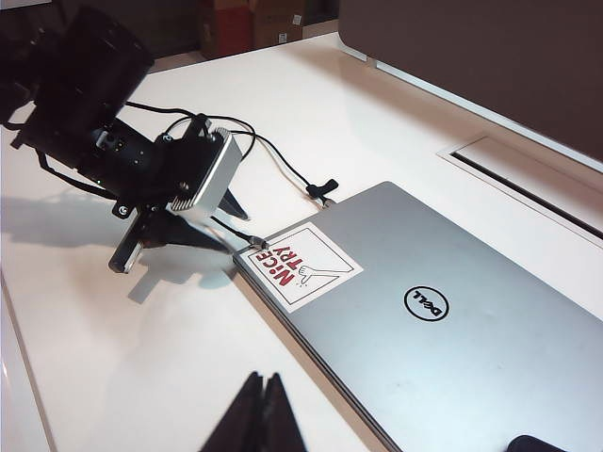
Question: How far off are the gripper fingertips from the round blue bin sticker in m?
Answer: Not in frame

Question: Point to a red-lettered sticker.
Answer: (299, 266)

